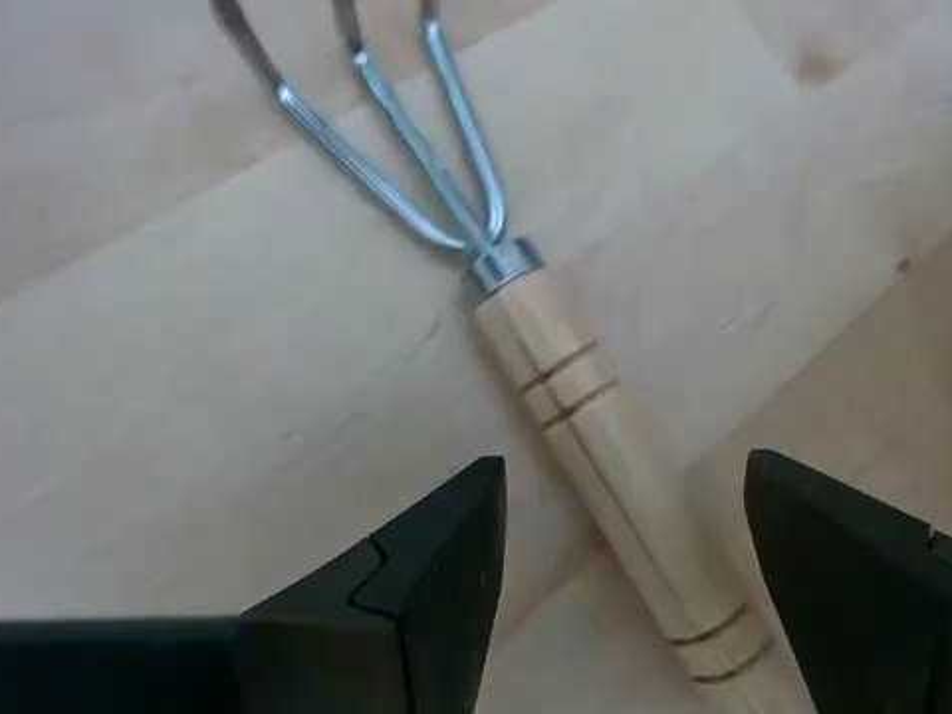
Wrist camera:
- the fork rake located at (516, 316) left/right of gripper: left
- Vertical gripper aim correction toward the fork rake located at (516, 316) (wrist cam): up
